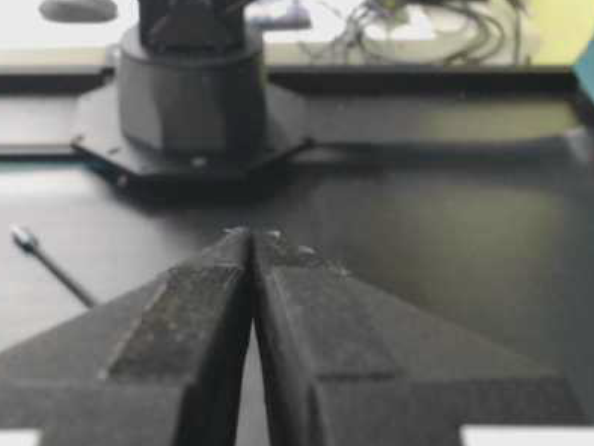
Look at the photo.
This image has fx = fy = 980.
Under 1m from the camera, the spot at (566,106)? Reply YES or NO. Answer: YES.
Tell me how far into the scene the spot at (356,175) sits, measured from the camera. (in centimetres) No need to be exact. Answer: The depth is 72cm.
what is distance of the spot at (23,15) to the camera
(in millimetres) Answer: Estimated at 1128mm.
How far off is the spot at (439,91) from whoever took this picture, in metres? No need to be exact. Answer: It's roughly 0.85m from the lens.
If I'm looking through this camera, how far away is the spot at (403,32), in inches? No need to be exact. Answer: Approximately 41in.
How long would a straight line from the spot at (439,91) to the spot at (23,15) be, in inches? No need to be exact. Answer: Best guess: 21in.
